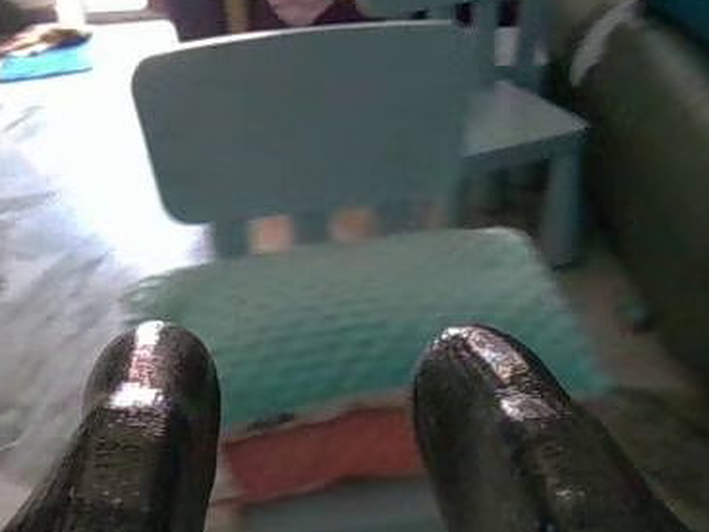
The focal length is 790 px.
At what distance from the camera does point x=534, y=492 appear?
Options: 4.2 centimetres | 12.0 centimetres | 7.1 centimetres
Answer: 7.1 centimetres
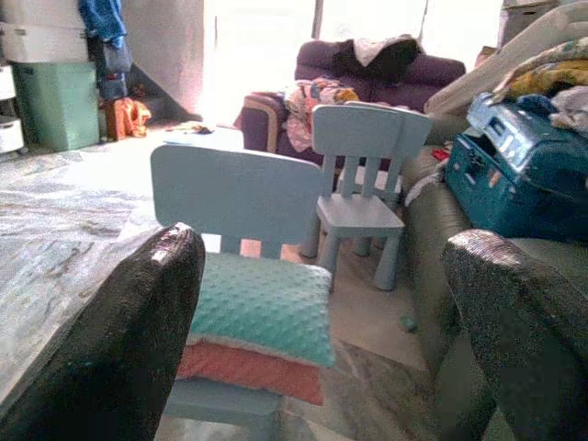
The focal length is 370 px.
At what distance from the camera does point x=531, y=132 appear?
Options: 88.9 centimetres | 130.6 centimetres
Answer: 88.9 centimetres
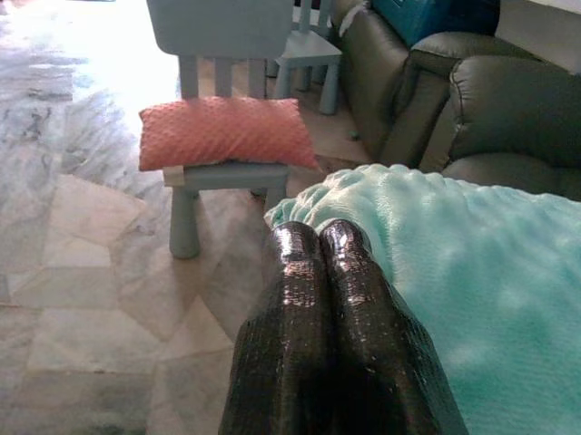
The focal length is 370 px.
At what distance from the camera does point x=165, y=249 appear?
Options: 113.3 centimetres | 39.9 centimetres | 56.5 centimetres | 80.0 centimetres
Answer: 113.3 centimetres
